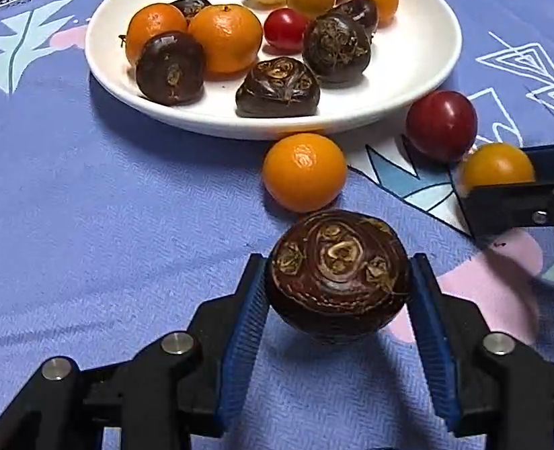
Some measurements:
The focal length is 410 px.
Input: Relative to the camera, is point (238,24) farther off than point (145,278)?
Output: Yes
Input: Depth check: is point (484,12) in front of point (59,291) from the camera's point of view?
Output: No
Input: Along the viewing direction, how far away is point (179,136) (cm)?
Output: ~22.5 cm
Input: Give the 3D distance separating point (484,12) and point (179,136). Use cm.
Output: ~30.4 cm
Input: How much distance lies between point (238,24) and point (145,278), point to point (cm)?
Output: ~14.9 cm
